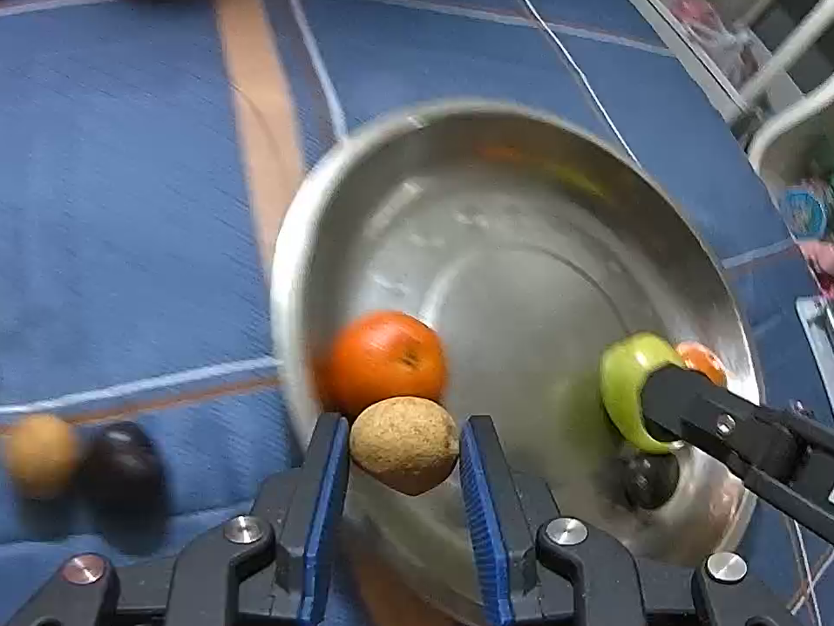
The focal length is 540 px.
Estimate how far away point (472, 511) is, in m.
0.097
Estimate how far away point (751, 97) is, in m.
0.445
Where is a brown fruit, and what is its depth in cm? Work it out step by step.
Pixel: (405, 443)
Opposite edges: (382, 481), (430, 401)
Size in pixels = √((430 - 382)² + (481 - 401)²) = 93 px
Actual size ≈ 2.2 cm
Depth = focal length × actual size / size in pixels = 540 × 2.2 / 93 = 12.8 cm
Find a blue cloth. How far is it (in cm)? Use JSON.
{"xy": [42, 155], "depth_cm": 18.3}
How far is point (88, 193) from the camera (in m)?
0.184
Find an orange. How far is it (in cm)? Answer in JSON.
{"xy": [381, 357], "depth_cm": 16.6}
